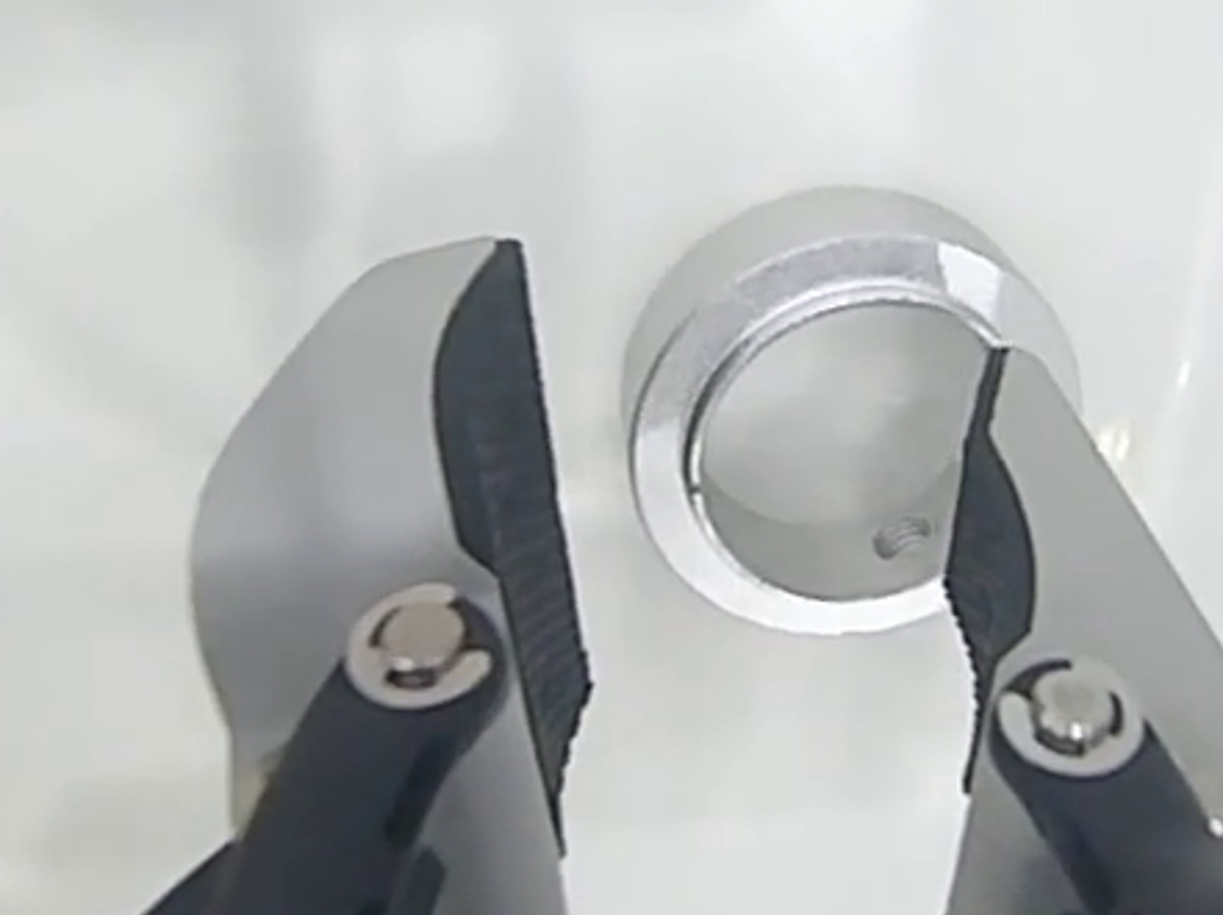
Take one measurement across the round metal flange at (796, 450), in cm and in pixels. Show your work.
True span ≈ 5.0 cm
Edge pixels: (706, 595), (945, 212)
Span in the image = sqrt((945 - 706)^2 + (595 - 212)^2) = 451 px
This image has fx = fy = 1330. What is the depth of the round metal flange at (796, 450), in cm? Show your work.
Depth = focal length * true span / span in the image = 1330 * 5.0 / 451 = 14.7 cm
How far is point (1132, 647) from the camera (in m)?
0.10
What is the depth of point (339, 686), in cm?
8.6
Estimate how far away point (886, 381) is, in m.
0.15
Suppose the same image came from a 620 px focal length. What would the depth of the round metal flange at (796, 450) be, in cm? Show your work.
Depth = focal length * true span / span in the image = 620 * 5.0 / 451 = 6.9 cm
